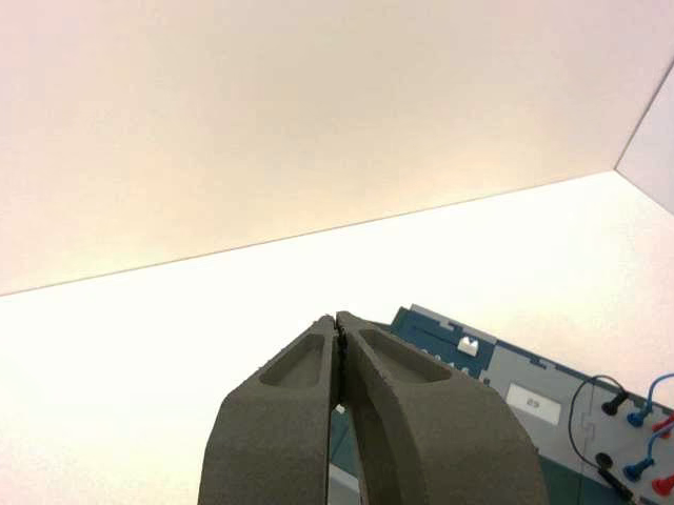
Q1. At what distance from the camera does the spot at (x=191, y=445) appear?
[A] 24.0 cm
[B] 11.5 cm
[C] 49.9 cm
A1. [C] 49.9 cm

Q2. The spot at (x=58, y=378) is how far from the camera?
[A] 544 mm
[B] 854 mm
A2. [A] 544 mm

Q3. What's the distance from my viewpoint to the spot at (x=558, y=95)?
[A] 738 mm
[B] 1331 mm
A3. [A] 738 mm

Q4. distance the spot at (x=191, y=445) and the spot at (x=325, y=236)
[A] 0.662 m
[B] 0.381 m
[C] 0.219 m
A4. [B] 0.381 m

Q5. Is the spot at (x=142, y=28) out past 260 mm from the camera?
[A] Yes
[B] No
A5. [A] Yes

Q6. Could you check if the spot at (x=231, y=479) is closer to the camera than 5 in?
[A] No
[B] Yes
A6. [B] Yes

